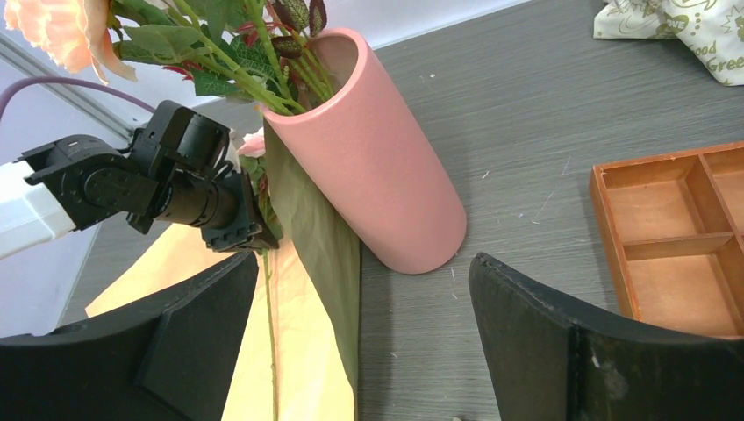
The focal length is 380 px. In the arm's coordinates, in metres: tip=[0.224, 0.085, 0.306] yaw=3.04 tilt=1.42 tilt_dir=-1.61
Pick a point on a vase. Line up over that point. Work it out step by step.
Vase: at (357, 144)
Where the gripper would land: (480, 368)
Gap right in the picture ≈ -0.030 m
Gap up in the picture ≈ 0.119 m
Picture right, in the arm's axes = (cos(yaw), sin(yaw)) = (cos(3.04), sin(3.04)) = (-0.995, 0.101)
Picture up, in the arm's axes = (-sin(yaw), cos(yaw)) = (-0.101, -0.995)
Move = gap right × picture right + gap up × picture up = -0.030 × (-0.995, 0.101) + 0.119 × (-0.101, -0.995) = (0.018, -0.121) m
New position = tip + move = (0.224, 0.085) + (0.018, -0.121) = (0.242, -0.036) m
Distance to move = √(0.018² + (-0.121)²) = 0.122 m
Lined up before the move (within 0.02 m)? 0.122 ≥ 0.02, so no
